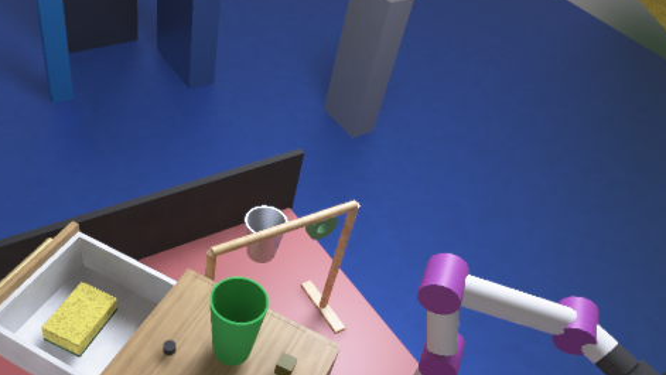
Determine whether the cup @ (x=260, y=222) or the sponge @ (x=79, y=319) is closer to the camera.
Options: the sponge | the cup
the sponge

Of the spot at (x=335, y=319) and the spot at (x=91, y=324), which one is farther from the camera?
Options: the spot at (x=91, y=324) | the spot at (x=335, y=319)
the spot at (x=335, y=319)

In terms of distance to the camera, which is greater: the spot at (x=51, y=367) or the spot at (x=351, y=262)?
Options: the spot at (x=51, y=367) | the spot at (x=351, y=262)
the spot at (x=351, y=262)

